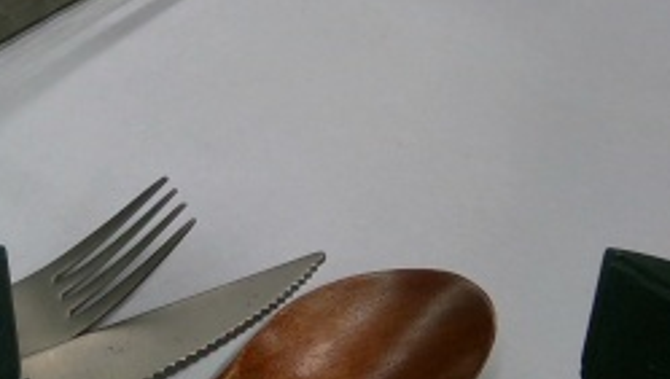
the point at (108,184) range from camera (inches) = 7
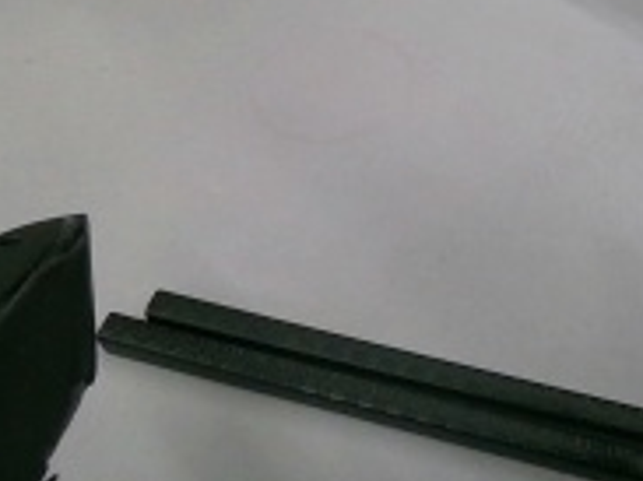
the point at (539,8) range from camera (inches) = 7
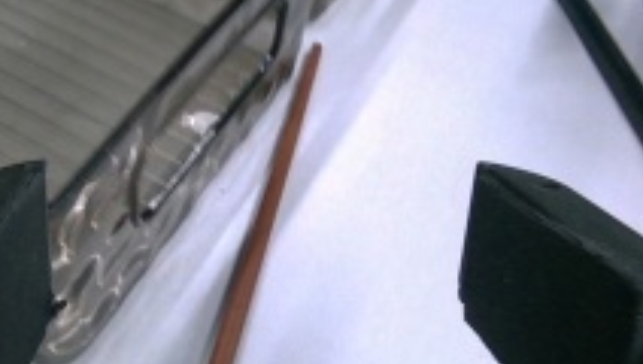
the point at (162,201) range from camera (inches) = 7
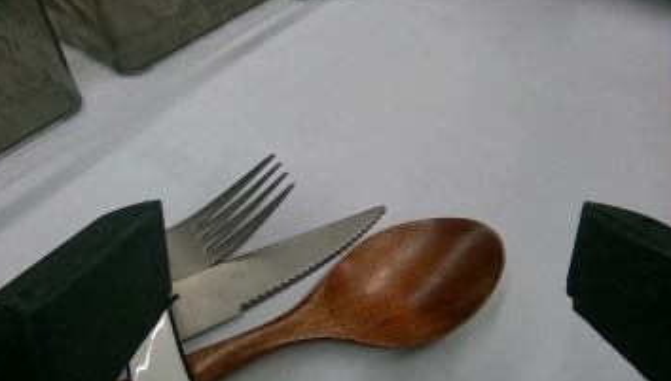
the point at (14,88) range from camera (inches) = 6
